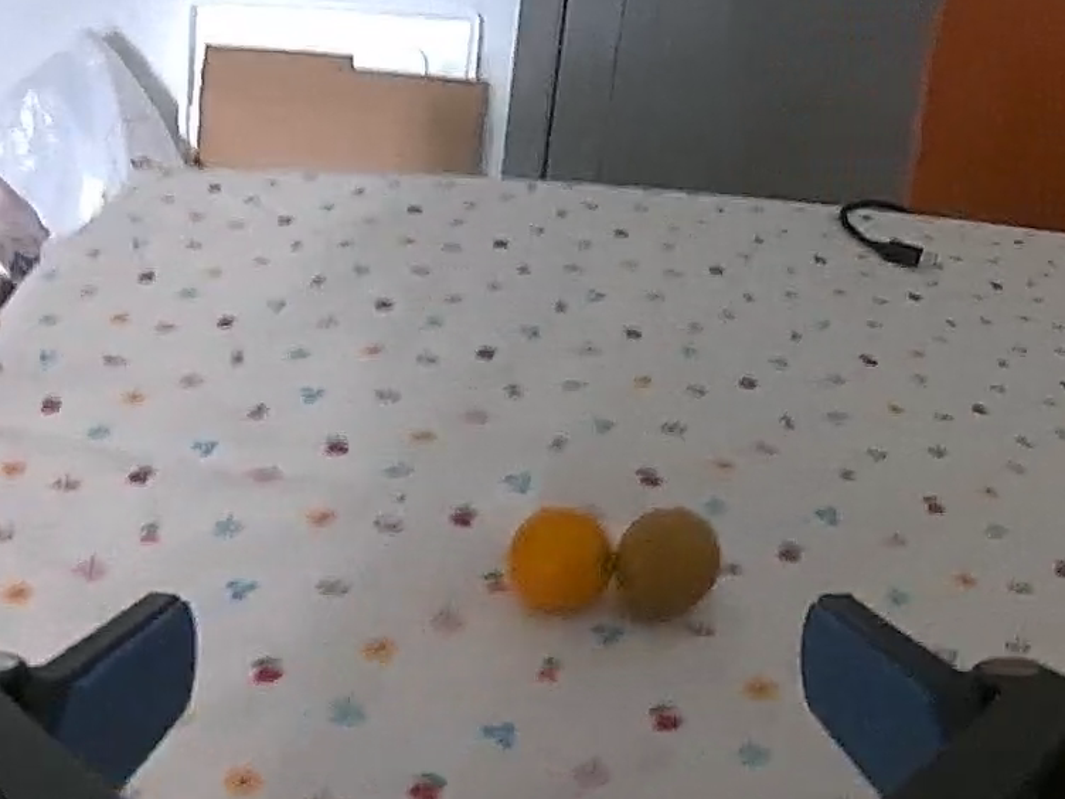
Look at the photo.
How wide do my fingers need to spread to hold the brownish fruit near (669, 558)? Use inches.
~1.0 inches

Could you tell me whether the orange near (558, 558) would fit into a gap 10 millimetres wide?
no

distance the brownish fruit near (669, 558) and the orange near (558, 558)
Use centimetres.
~2.7 centimetres

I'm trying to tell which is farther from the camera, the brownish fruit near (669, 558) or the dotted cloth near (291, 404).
the dotted cloth

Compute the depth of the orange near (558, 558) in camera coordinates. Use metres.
~0.241 metres

